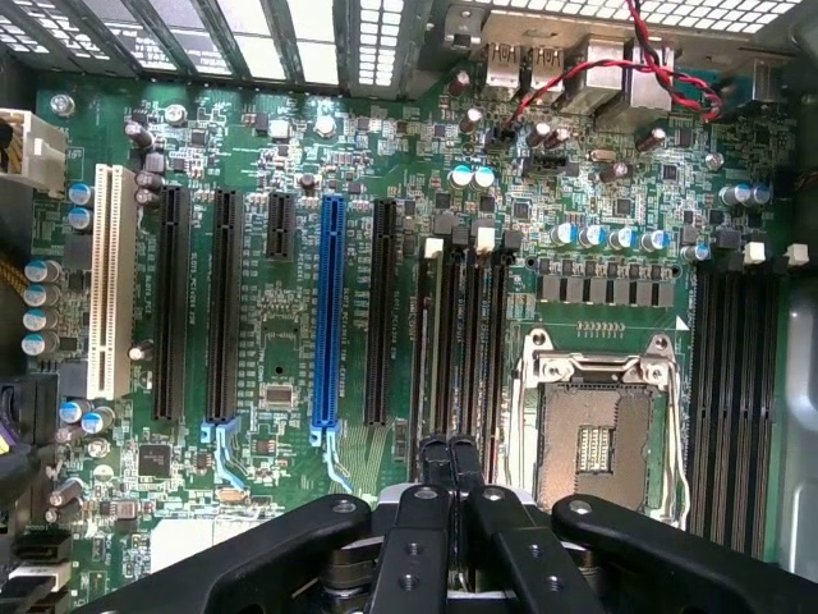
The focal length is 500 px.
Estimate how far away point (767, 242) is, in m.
0.219
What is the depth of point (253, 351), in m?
0.203
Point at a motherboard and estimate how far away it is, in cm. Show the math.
Pixel: (308, 284)
Edges: (39, 339), (694, 350)
Apparent size = sqrt((694 - 39)^2 + (350 - 339)^2) = 655 px
Physical size ≈ 26.8 cm
Distance = focal length * physical size / apparent size = 500 * 26.8 / 655 = 20.5 cm
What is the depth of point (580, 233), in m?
0.213
